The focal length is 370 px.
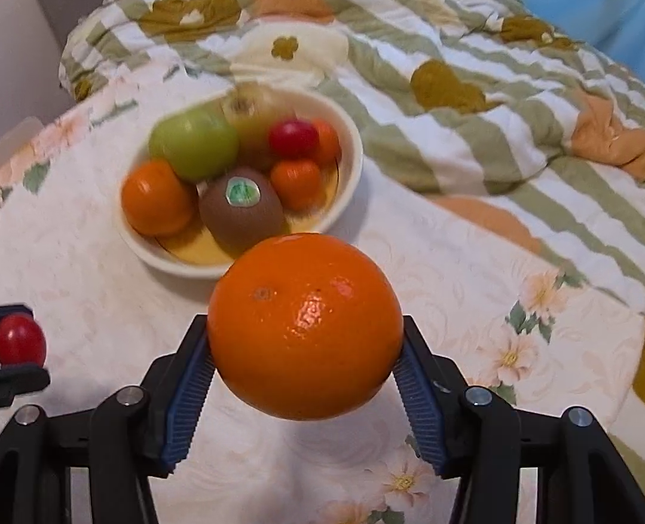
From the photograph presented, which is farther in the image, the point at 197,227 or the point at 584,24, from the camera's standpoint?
the point at 584,24

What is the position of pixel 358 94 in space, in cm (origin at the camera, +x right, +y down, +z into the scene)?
(7.0, -31.1, 63.6)

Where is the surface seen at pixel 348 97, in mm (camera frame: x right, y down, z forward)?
(51, -301, 630)

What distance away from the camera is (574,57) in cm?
63.7

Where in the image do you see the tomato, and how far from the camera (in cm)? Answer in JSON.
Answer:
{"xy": [20, 341], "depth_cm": 12.6}

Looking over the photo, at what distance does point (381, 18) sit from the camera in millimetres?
738

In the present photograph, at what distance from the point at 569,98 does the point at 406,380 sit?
69.6 centimetres

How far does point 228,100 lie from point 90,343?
0.714 feet

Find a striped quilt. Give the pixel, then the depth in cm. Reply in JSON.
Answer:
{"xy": [540, 110], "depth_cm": 50.3}

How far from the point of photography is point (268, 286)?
0.10 metres

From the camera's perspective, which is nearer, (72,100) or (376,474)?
(376,474)

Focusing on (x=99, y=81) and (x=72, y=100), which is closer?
(x=99, y=81)

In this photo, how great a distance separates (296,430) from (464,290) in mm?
140

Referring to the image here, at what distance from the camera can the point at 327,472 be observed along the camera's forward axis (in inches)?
7.31

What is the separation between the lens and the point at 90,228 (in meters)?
0.29

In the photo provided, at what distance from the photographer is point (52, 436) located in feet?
0.20

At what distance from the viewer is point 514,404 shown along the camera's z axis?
0.19m

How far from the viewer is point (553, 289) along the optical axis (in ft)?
0.74

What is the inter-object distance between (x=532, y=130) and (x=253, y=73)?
0.57 metres
